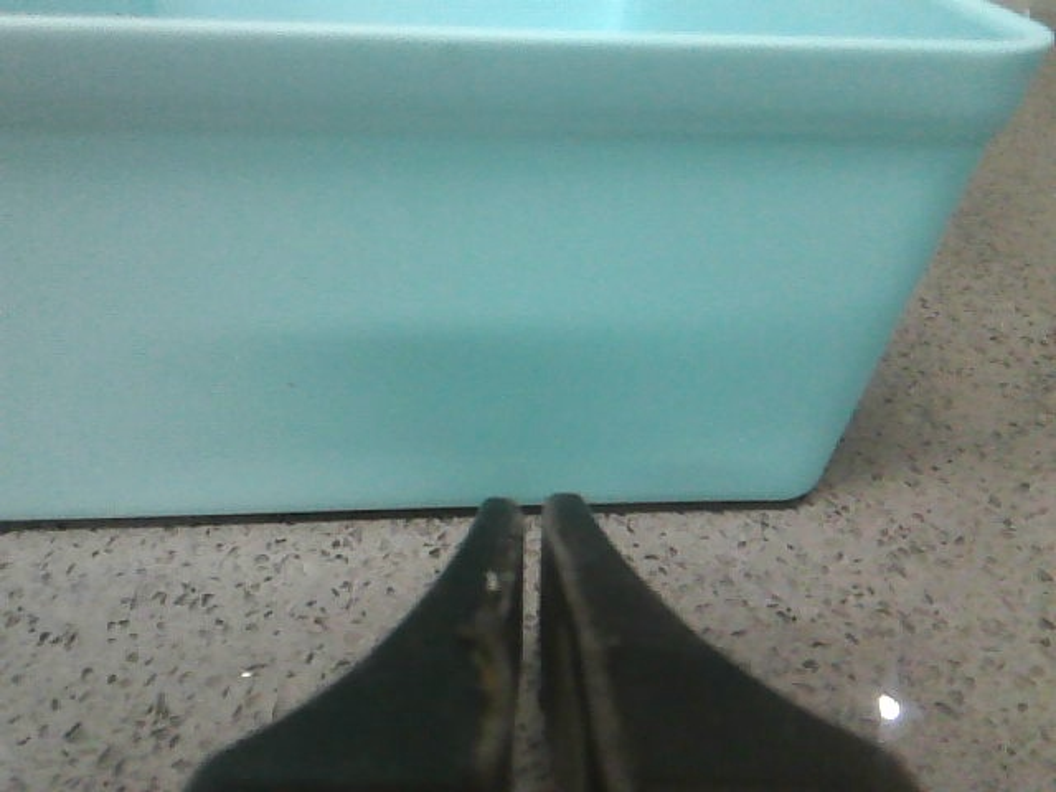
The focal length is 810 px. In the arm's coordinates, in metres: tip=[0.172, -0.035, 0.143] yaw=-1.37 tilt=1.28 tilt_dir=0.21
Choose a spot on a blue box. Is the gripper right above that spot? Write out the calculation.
Blue box: at (480, 248)
Where the gripper would land: (520, 742)
Error right in the image ≈ -0.008 m
Error up in the image ≈ 0.046 m
Image right, in the arm's axes = (cos(yaw), sin(yaw)) = (cos(-1.37), sin(-1.37)) = (0.199, -0.980)
Image up, in the arm's axes = (-sin(yaw), cos(yaw)) = (0.980, 0.199)
Move = error right × image right + error up × image up = -0.008 × (0.199, -0.980) + 0.046 × (0.980, 0.199) = (0.043, 0.017) m
Target = tip + move = (0.172, -0.035) + (0.043, 0.017) = (0.215, -0.018) m
Length of the move = √(0.043² + 0.017²) = 0.046 m
Lined up (within 0.02 m)? 0.046 ≥ 0.02, so no
